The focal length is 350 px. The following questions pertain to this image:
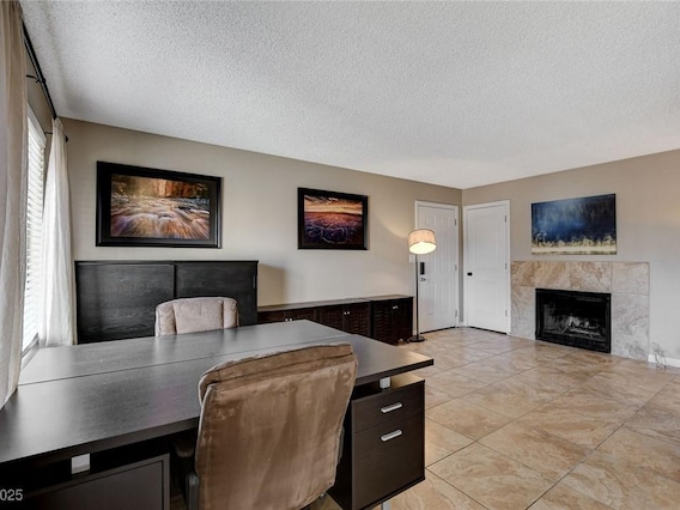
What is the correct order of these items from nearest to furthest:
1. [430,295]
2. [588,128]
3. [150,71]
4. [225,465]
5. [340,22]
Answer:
1. [225,465]
2. [340,22]
3. [150,71]
4. [588,128]
5. [430,295]

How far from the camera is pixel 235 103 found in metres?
2.86

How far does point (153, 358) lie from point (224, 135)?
2583mm

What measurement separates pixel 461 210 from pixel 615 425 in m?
4.30

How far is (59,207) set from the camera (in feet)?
8.80

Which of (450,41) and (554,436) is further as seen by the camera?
(554,436)

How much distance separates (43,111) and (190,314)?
1981 mm

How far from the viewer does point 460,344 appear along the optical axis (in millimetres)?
5120

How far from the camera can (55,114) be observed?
2983 mm

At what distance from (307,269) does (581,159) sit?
3783 mm

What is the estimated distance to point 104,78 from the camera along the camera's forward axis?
96.5 inches

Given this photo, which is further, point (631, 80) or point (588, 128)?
point (588, 128)

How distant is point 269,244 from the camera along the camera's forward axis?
14.0 ft

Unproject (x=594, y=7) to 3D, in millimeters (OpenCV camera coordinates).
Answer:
(1275, -1240, 1774)

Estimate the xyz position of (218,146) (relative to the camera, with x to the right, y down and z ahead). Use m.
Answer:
(-1.36, -1.21, 3.93)

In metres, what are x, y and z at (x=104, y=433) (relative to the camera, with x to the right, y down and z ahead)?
(-0.67, 0.51, 1.00)

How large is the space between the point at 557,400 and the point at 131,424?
3365 mm

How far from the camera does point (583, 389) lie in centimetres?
337

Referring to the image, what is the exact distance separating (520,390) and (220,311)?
2.83 m

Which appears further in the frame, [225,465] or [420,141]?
[420,141]

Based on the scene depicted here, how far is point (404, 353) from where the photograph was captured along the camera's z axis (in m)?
1.84

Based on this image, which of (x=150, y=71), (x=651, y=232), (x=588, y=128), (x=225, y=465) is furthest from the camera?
(x=651, y=232)

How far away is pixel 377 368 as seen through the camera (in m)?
1.59
